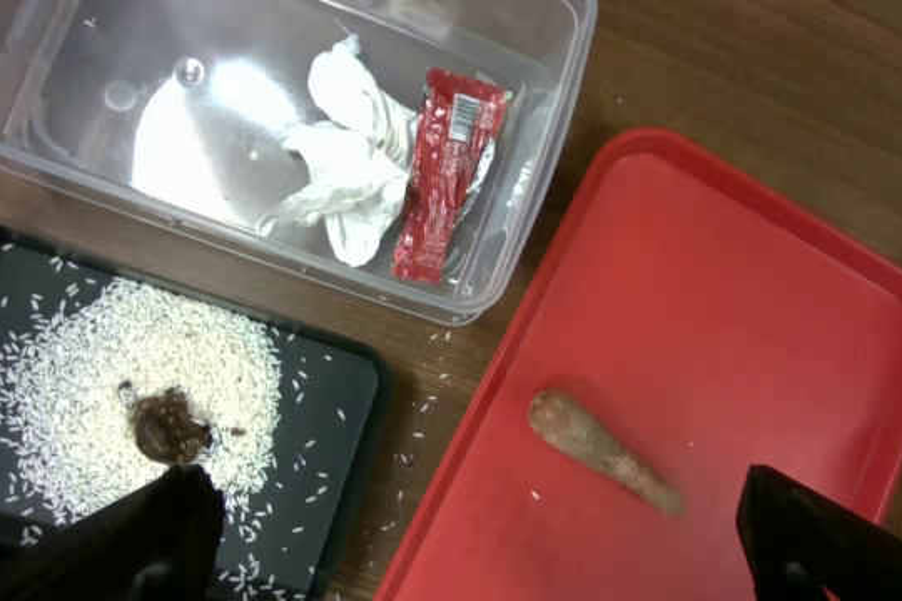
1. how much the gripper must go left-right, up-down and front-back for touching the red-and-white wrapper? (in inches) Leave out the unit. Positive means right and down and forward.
(-0.7, -0.1, 10.7)
